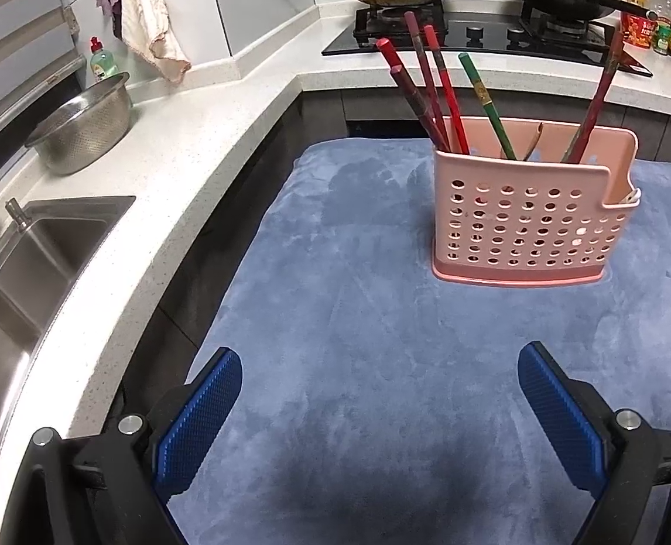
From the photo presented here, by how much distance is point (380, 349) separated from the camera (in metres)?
0.314

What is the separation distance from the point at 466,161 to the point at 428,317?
0.151m

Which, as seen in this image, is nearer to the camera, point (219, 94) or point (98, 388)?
point (98, 388)

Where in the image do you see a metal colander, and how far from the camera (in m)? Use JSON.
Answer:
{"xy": [84, 127], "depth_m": 0.516}

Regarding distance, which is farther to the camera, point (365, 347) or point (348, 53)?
point (348, 53)

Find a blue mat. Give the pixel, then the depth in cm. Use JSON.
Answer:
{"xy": [376, 391], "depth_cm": 29.1}

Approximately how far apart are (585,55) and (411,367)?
76.8cm

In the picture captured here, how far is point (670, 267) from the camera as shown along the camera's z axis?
0.916 ft

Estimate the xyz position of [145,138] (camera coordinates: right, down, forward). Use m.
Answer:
(-0.367, -0.241, 0.580)

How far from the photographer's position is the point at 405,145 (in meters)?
0.497

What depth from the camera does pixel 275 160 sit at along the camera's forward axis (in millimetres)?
614

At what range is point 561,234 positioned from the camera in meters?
0.261

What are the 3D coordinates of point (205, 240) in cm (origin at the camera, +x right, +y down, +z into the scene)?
(-17.3, -3.9, 45.6)

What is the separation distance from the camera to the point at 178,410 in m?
0.078

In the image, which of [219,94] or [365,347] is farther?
[219,94]

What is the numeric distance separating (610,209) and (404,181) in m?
0.265

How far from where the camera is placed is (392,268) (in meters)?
0.366

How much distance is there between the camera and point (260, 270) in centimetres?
40.0

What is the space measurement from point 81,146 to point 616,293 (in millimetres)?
863

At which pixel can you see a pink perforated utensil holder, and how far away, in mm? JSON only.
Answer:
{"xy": [531, 221], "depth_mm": 257}
